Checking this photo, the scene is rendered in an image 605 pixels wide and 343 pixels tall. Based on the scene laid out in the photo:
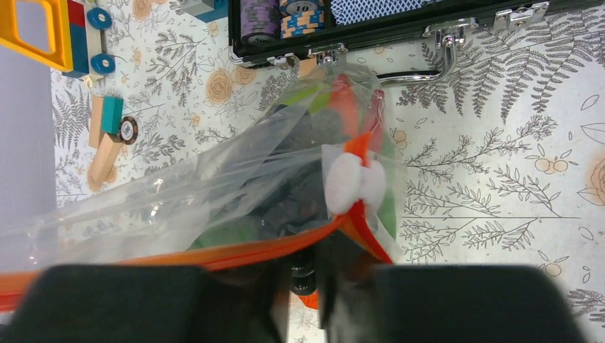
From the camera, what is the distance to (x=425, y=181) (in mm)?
260

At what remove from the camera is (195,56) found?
1.215 feet

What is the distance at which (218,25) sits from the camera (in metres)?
0.35

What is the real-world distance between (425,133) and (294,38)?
0.450ft

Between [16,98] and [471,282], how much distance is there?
0.76 metres

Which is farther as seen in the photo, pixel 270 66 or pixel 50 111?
pixel 50 111

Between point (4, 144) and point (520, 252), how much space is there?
765 millimetres

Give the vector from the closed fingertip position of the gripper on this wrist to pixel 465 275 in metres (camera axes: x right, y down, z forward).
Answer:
(0.018, -0.007, -0.116)

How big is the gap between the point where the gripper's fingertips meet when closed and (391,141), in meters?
0.15

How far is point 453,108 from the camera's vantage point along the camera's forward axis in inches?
9.74

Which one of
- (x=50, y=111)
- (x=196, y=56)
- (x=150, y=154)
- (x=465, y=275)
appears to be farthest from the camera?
(x=50, y=111)

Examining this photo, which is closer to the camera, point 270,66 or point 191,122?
point 270,66

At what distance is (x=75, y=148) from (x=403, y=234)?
524 millimetres

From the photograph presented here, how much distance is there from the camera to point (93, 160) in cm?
45.5

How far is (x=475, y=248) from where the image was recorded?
245 mm

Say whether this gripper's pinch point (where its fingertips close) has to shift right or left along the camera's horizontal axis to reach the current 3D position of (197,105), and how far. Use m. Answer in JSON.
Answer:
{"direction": "left", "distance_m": 0.129}

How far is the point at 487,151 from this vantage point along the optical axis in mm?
238

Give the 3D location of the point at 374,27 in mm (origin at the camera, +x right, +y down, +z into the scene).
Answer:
(53, -113, 236)

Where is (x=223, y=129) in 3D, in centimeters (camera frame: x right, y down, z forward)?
(-9.4, -5.2, 35.5)

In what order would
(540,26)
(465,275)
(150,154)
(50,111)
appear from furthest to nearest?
(50,111) > (150,154) > (540,26) > (465,275)

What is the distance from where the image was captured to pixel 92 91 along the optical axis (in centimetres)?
46.9

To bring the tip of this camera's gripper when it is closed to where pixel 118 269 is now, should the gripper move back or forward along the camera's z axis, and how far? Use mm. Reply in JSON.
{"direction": "back", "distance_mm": 115}

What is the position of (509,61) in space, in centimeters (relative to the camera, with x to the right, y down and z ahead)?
(15.3, -8.5, 22.9)

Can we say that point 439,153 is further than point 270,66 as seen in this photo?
No

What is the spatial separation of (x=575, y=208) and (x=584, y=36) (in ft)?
0.39

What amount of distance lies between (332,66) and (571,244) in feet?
0.73

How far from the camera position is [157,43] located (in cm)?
39.9
